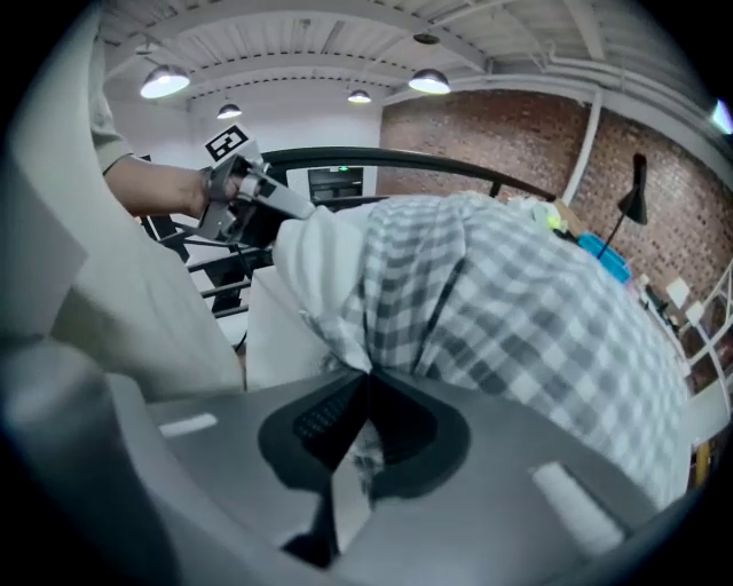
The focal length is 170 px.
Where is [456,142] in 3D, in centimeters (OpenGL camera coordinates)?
(172.5, 278.8, -259.7)

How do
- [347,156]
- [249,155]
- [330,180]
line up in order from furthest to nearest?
1. [330,180]
2. [347,156]
3. [249,155]

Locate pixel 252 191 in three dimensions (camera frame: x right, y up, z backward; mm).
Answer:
(-142, 114, -174)

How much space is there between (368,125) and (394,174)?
6.387ft

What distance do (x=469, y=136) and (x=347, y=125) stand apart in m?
3.812

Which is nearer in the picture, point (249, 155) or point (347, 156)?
point (249, 155)

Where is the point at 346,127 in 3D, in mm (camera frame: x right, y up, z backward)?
(-675, 4853, -4225)

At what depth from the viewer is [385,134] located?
4.643 m

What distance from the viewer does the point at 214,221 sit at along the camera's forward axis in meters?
0.174

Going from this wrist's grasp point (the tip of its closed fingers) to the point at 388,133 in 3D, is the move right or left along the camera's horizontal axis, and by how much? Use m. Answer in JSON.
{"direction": "right", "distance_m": 0.662}

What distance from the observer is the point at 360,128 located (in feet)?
14.471

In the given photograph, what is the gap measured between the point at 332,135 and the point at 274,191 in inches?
240.19

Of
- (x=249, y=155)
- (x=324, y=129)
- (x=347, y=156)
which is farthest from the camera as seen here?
(x=324, y=129)

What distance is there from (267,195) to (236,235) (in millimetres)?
77

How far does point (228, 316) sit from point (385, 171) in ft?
20.226

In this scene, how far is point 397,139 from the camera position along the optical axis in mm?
4165

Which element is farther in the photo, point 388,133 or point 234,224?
point 388,133

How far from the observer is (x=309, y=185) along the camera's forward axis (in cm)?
512.5

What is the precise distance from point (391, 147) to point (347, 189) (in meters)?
2.086

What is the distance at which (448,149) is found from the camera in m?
2.836

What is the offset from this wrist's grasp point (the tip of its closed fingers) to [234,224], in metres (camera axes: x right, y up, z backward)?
(-0.171, 0.132, -0.082)

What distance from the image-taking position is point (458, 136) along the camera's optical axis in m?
2.497

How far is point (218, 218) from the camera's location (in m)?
0.174

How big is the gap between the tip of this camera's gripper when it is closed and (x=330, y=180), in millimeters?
6456

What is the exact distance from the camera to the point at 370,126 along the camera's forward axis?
4465mm

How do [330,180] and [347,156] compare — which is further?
[330,180]
